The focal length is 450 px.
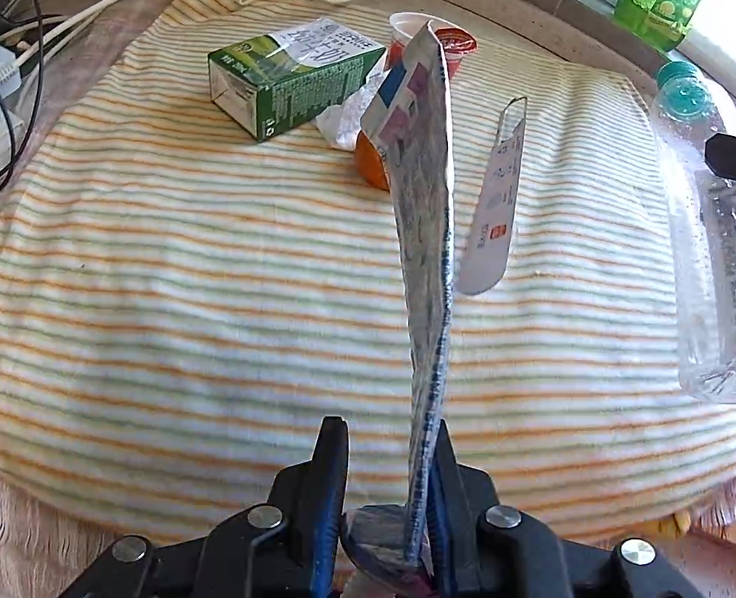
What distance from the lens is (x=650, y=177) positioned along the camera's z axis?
335 mm

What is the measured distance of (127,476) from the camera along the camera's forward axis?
151mm

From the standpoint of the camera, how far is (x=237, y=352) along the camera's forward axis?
0.19 meters

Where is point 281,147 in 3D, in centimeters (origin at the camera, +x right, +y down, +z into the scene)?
(-5.5, -9.6, 26.6)

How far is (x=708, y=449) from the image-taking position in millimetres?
194

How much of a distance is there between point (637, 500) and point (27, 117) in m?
0.46

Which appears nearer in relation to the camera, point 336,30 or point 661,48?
point 336,30

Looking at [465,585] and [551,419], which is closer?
[465,585]

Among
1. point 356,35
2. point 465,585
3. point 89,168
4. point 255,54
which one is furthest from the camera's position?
point 356,35

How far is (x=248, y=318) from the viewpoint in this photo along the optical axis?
0.20m

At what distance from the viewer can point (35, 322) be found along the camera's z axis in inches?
6.86

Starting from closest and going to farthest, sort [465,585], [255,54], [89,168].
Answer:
[465,585], [89,168], [255,54]

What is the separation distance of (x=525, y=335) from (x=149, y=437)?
183mm

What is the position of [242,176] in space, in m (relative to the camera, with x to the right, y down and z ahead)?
(-0.073, -0.071, 0.245)

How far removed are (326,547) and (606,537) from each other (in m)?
0.18

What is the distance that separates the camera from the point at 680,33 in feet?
1.30

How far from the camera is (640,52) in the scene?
0.44m

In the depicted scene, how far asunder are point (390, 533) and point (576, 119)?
402mm

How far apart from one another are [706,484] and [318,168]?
0.971 feet

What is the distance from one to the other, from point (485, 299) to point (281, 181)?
133 mm

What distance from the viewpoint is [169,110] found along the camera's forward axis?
0.871 ft

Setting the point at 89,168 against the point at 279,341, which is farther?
the point at 89,168

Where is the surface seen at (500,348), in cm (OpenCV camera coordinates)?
(6.5, 2.4, 21.2)
